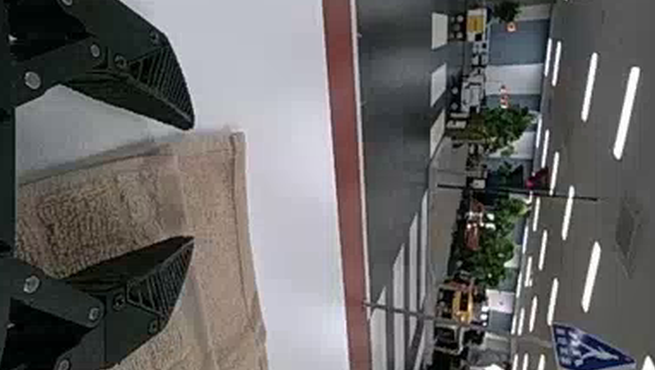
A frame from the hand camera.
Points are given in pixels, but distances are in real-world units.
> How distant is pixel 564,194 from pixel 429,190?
4.11 m
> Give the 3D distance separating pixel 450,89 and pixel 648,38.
Straight line: 4.11 m.
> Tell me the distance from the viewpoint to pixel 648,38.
It's about 4.54 m away.
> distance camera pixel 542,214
Looks like 10.96 m.
